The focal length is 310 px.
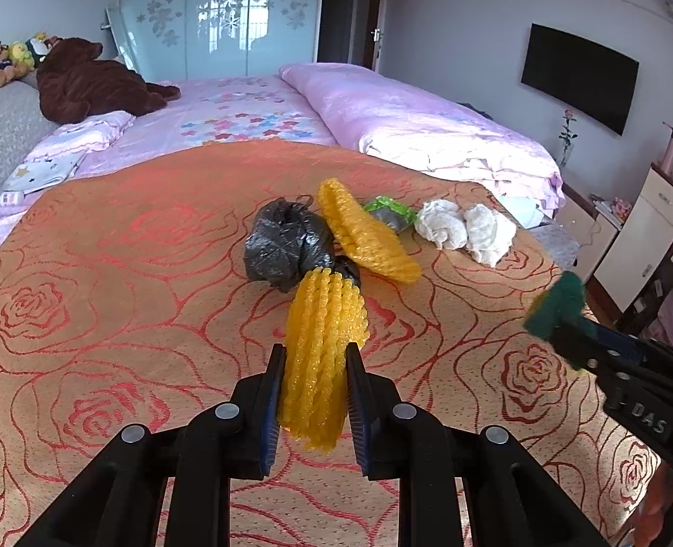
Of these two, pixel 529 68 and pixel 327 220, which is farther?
pixel 529 68

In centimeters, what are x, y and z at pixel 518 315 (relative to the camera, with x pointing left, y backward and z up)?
(-14.6, -21.3, -3.3)

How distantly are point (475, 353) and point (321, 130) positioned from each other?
0.849 metres

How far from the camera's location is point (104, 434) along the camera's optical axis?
0.104 metres

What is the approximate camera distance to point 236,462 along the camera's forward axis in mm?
60

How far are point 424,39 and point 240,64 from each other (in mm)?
2054

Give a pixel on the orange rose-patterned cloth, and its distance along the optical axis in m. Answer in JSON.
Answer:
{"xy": [88, 296], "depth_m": 0.160}

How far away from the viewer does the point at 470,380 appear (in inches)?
6.53

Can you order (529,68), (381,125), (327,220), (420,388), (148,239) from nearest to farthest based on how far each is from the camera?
(420,388) < (327,220) < (148,239) < (381,125) < (529,68)

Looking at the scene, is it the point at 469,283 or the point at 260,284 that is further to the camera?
the point at 469,283

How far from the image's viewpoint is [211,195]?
0.271 metres

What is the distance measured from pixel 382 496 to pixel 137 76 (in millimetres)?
1700

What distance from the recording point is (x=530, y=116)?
173.8 cm

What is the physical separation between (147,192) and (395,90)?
110.2cm

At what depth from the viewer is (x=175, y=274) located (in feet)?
0.626

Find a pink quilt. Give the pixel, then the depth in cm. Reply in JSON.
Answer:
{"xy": [412, 120], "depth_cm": 68.9}

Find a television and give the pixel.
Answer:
(578, 77)

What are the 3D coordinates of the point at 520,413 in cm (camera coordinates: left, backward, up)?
(-11.5, -15.1, -8.4)

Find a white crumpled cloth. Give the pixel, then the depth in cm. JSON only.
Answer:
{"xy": [467, 231], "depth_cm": 23.7}

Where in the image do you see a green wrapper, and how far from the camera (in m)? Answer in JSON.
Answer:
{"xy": [387, 212], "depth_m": 0.242}

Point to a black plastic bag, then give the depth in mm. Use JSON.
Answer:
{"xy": [284, 246], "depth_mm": 163}

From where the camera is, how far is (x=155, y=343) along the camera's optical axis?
0.150 metres

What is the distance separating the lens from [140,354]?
0.142 metres
